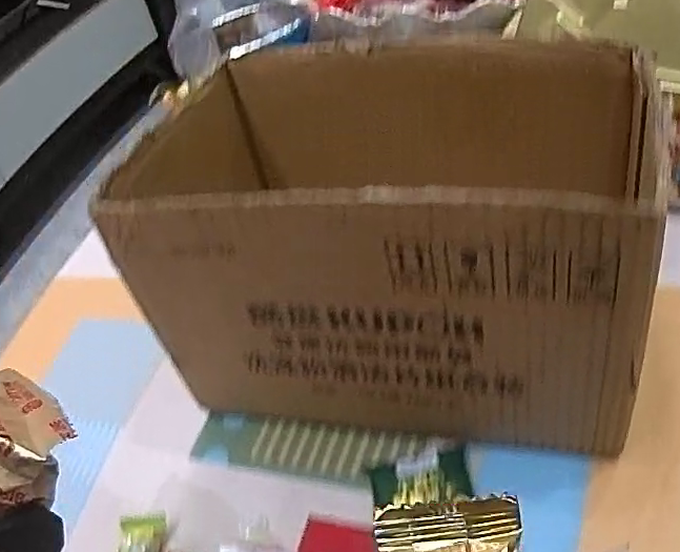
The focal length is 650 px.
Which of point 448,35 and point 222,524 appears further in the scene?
point 448,35

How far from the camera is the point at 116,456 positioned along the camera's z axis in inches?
14.64

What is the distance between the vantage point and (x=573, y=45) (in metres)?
0.297

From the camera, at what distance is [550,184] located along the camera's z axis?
0.353 meters

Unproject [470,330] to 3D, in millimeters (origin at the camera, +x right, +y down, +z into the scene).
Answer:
(51, 21, 249)

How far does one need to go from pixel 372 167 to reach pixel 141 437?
21.2 cm

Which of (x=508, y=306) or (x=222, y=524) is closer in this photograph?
(x=508, y=306)

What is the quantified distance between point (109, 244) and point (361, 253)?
0.389ft

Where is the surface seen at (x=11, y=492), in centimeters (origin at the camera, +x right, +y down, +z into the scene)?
(-8.3, 4.6, 13.8)

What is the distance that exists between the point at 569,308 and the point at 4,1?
1.878 meters

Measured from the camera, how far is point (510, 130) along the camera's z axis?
0.340 meters

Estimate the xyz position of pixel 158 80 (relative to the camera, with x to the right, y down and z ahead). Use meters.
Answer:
(-0.563, -0.612, 1.873)

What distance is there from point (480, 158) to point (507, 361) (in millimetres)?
147

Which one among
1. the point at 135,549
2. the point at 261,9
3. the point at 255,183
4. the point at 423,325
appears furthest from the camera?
the point at 261,9

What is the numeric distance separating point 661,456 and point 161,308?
253 millimetres

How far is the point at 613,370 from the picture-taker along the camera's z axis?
0.237 m

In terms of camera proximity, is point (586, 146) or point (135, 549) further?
point (586, 146)

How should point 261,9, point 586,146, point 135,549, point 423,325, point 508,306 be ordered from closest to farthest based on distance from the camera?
point 508,306 < point 423,325 < point 135,549 < point 586,146 < point 261,9

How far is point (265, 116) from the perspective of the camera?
1.265 ft

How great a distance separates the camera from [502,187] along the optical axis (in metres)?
0.366

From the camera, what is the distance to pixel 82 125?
61.35 inches

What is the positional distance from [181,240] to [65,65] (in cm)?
145.3

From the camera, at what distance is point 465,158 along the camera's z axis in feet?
1.190
